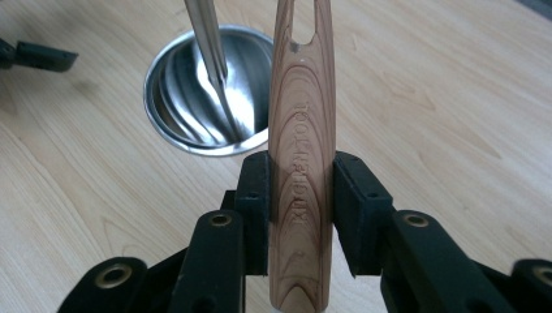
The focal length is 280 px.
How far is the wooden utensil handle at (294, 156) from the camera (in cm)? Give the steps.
Real span ≈ 2.1 cm
Edges: (271, 156), (333, 156)
Span in the image = 333 - 271 = 62 px
Distance = focal length × real span / span in the image = 280 × 2.1 / 62 = 9.5 cm
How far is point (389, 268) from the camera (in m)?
0.07
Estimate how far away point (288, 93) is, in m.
0.09
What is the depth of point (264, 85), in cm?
27.1
